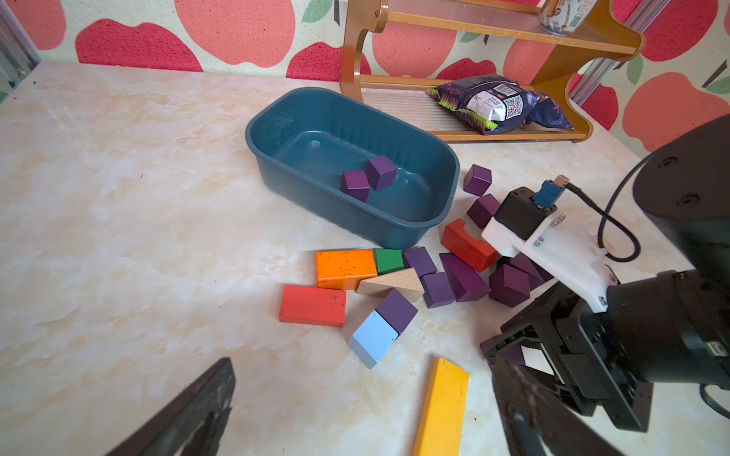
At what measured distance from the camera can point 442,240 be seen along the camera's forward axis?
321mm

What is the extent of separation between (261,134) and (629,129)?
859 mm

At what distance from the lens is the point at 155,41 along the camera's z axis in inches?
17.00

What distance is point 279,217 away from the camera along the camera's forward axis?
304mm

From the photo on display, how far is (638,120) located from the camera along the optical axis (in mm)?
616

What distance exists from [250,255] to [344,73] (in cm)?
35.0

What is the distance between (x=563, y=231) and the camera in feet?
0.64

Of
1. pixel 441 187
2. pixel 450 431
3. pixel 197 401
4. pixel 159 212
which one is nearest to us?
pixel 197 401

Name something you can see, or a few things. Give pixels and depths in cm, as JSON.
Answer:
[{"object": "light-blue block", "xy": [373, 337], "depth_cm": 21.7}, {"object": "orange block", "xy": [345, 268], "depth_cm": 25.0}, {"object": "yellow bar", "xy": [443, 407], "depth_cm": 21.1}, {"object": "red slab", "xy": [312, 305], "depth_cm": 23.7}, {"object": "tan wedge", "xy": [391, 282], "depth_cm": 25.0}]

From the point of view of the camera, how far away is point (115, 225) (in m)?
0.26

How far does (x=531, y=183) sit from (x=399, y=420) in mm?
405

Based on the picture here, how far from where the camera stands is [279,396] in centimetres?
20.6

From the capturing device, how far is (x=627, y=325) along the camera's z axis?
6.28 inches

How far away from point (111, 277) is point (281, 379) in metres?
0.18

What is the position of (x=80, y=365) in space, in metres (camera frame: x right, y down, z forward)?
(-0.213, 0.102, 0.194)

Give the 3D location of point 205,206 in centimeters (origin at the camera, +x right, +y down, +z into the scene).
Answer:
(-17.9, -1.8, 29.4)

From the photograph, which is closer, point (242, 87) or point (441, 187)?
point (441, 187)
